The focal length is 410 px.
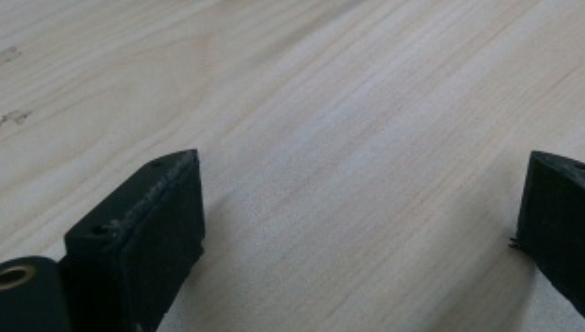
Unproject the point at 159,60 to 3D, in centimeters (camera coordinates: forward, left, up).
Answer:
(14.5, 4.7, 3.7)

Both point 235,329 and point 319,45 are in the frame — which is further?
point 319,45

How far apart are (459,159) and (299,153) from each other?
0.049 meters

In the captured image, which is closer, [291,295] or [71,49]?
[291,295]

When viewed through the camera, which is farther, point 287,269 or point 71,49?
point 71,49

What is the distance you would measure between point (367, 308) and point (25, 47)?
0.488ft

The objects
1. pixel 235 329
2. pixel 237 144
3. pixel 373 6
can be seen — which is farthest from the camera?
pixel 373 6

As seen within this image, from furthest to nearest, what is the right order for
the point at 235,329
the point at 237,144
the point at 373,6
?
the point at 373,6, the point at 237,144, the point at 235,329

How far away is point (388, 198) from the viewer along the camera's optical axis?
11.6cm

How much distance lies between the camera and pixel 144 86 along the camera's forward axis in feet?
0.461

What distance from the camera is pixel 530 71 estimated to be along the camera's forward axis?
13.0 centimetres

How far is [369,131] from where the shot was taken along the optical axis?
0.126 meters

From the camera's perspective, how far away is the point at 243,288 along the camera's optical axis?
110 millimetres

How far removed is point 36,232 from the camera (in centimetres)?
12.2

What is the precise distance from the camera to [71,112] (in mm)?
138

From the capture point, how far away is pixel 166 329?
0.107 metres

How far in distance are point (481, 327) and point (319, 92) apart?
3.27 inches

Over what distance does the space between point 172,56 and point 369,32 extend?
71mm

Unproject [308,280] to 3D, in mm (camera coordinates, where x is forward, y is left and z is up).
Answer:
(109, -4, -30)

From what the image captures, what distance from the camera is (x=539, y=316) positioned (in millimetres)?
100

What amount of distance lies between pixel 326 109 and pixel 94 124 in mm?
76

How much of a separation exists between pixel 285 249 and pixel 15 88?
0.360 ft

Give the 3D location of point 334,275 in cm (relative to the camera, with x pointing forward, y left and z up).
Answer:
(10.9, -1.1, -2.9)
